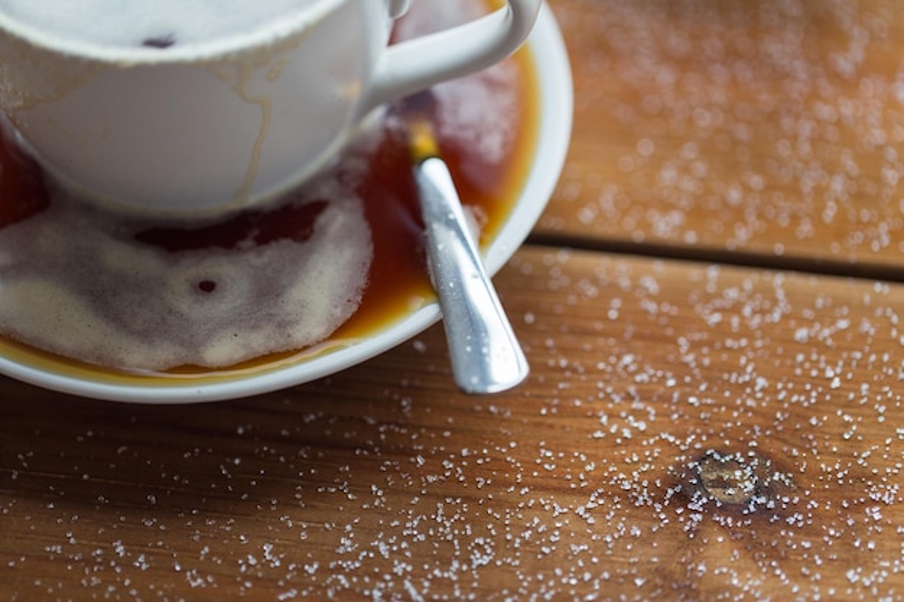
The z-distance from the camera to the metal spoon is 42 cm.
